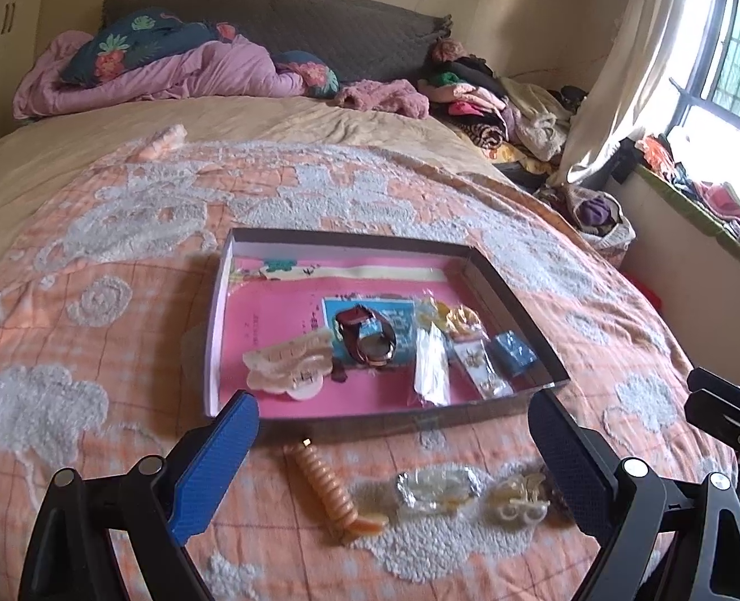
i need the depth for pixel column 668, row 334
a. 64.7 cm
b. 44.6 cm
b

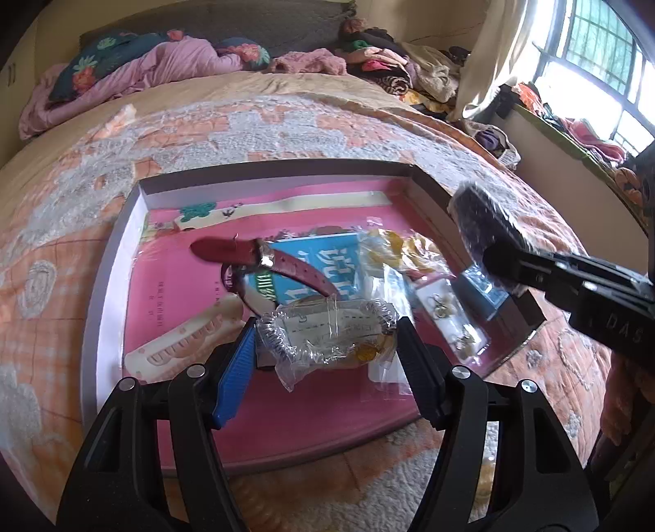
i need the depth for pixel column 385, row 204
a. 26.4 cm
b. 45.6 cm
a

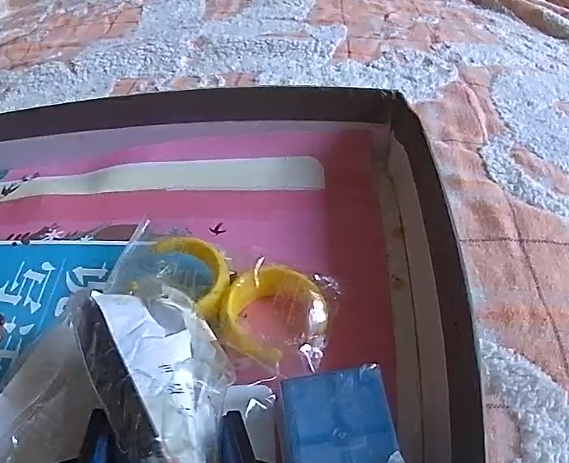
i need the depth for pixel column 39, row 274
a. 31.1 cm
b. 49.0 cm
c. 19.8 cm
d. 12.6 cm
c

